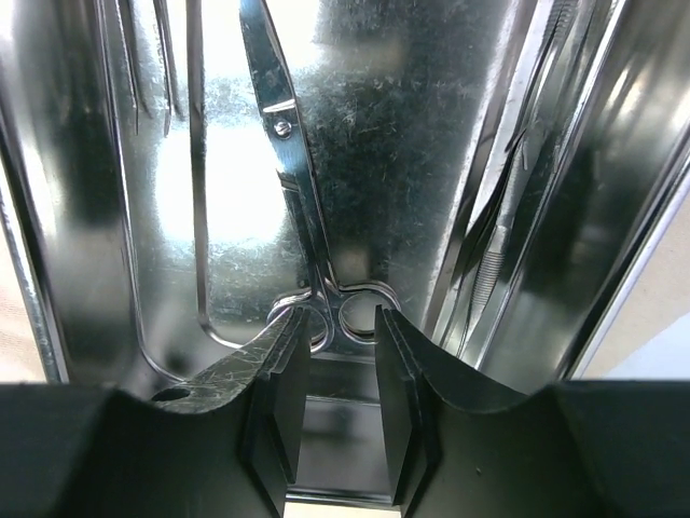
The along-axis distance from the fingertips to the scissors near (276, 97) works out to 1.4 in.
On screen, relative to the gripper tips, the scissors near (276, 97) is higher.
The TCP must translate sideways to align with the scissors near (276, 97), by 0.7 in left.
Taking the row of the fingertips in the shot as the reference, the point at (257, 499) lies below it.
